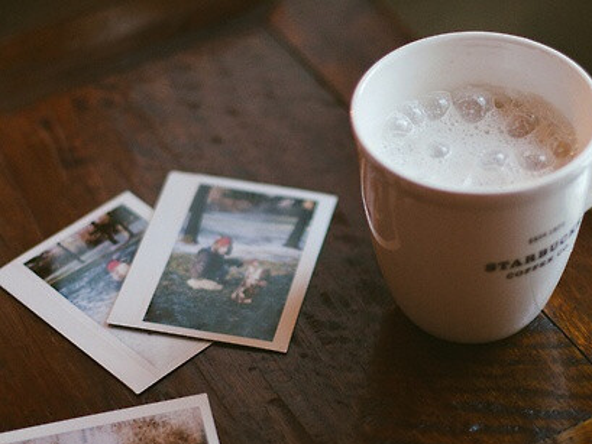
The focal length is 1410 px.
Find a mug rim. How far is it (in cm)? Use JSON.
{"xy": [502, 190], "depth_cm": 54.6}
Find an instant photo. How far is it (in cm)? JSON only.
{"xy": [225, 262], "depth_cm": 67.1}
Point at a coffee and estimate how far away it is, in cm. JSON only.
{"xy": [476, 138], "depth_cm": 60.3}
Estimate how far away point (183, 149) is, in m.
0.729
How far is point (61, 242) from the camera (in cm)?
68.5
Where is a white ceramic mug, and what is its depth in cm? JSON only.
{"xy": [466, 229], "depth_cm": 55.8}
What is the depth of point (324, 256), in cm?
67.4
